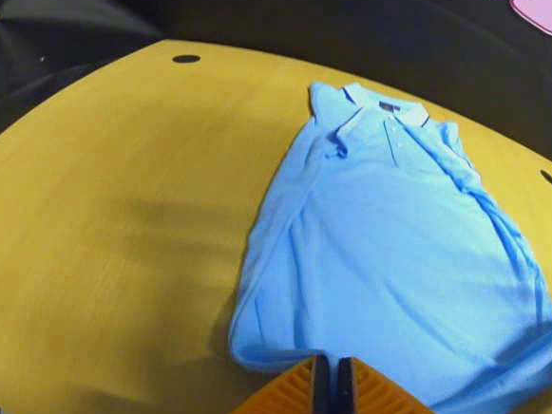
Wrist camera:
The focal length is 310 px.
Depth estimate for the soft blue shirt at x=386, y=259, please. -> 25.3 cm
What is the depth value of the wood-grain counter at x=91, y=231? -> 22.9 cm
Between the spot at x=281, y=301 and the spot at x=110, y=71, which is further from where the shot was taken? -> the spot at x=110, y=71
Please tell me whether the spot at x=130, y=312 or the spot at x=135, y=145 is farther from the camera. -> the spot at x=135, y=145
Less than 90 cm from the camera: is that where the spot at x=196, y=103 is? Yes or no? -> yes
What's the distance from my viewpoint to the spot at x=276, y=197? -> 28.5 cm
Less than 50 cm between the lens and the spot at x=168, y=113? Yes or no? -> yes
